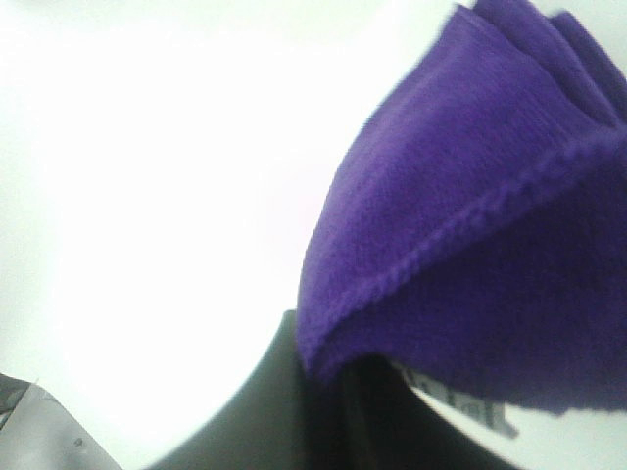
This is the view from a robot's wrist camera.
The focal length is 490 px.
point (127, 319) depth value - 0.349m
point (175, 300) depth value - 0.337m
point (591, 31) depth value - 0.251m
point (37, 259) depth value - 0.366m
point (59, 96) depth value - 0.347m
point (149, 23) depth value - 0.321m
